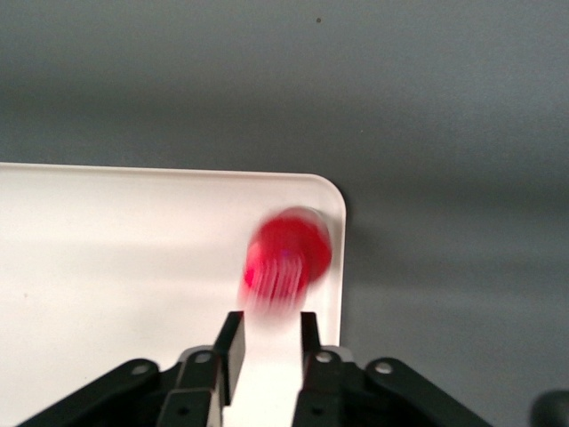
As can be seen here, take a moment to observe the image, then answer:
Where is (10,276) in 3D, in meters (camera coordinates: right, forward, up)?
(-0.260, 0.317, -0.058)

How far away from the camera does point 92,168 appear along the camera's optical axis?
313mm

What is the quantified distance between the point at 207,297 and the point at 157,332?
57mm

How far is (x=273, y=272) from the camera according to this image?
0.709 feet

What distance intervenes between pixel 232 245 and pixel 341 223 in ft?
0.33

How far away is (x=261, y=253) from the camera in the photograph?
224 mm

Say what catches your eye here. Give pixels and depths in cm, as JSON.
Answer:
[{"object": "tray", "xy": [116, 258], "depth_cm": 31.3}, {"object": "coke bottle", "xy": [286, 258], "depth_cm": 21.9}]

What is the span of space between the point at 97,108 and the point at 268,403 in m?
0.31

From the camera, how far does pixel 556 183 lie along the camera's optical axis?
0.981 feet

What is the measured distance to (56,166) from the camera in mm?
313

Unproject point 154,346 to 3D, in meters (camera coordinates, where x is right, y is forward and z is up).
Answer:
(-0.123, 0.312, -0.121)

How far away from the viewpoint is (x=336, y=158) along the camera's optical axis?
30.6cm

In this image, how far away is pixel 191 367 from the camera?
10.3 centimetres

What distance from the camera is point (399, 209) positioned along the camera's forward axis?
304 millimetres

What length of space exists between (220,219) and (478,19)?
0.955 ft
